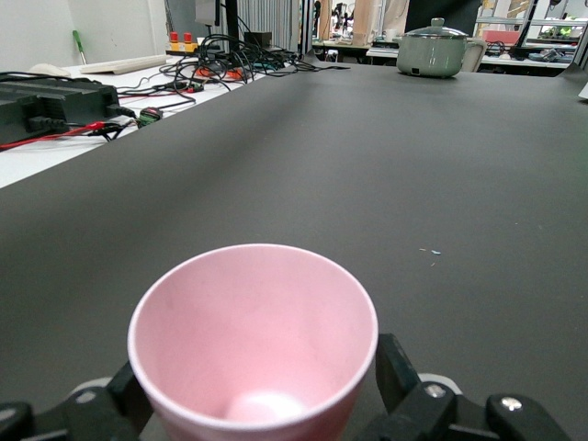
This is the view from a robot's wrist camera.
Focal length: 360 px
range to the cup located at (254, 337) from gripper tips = 18 millimeters.
